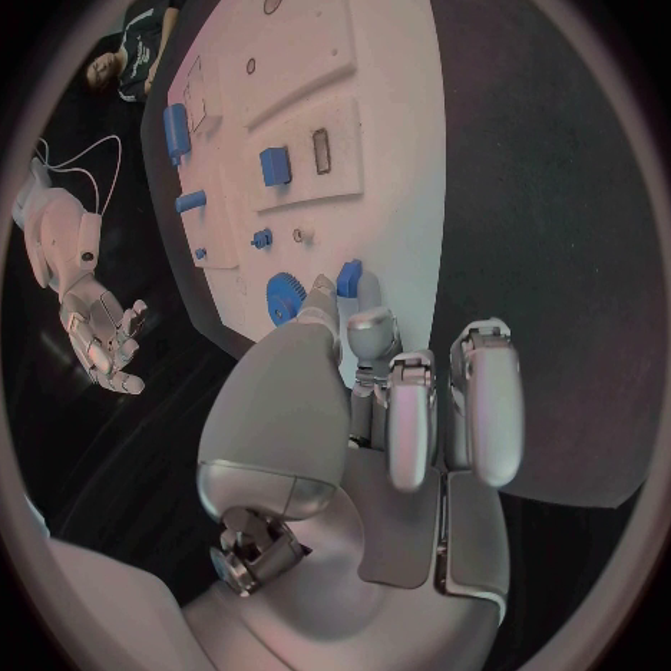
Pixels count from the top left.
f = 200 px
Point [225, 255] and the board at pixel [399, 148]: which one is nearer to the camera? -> Should be the board at pixel [399, 148].
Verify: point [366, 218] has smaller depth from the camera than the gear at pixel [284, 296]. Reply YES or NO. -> YES
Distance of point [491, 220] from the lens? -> Its depth is about 8.3 centimeters.
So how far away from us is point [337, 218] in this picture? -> Maybe 13.4 centimeters.
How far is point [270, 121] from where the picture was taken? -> I'd say 11.7 centimeters.
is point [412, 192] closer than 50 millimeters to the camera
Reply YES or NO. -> NO
